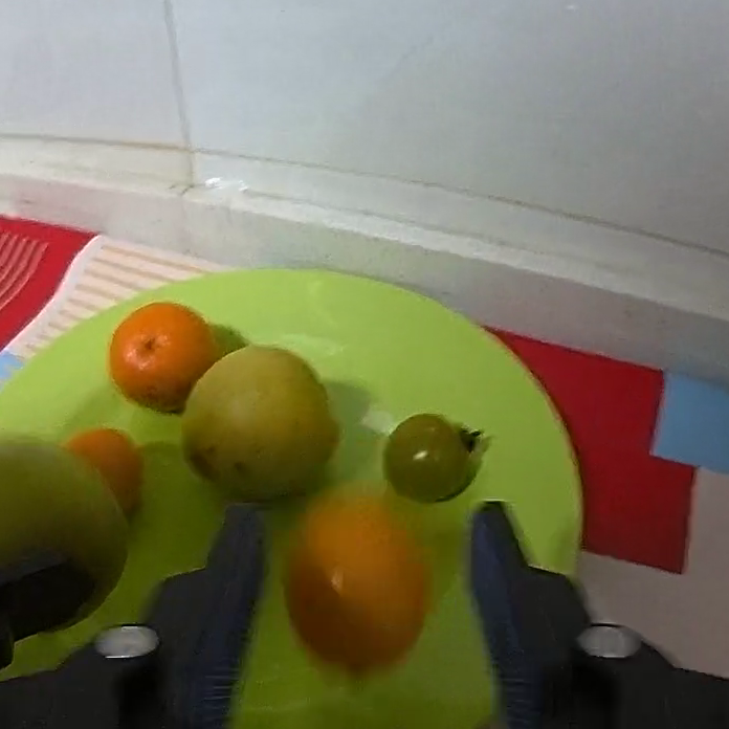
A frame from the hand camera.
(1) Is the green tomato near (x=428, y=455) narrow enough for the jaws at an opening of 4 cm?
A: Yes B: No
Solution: A
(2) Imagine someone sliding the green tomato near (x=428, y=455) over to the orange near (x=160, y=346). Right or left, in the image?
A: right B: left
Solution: B
